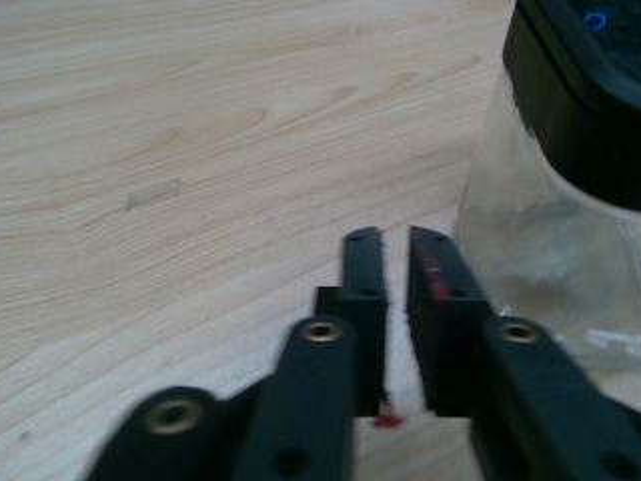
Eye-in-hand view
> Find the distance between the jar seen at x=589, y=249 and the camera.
156mm
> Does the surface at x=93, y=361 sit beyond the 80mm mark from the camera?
Yes
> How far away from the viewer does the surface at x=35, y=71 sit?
241mm
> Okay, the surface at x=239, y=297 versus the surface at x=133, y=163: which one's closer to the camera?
The surface at x=239, y=297
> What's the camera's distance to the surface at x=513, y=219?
167mm
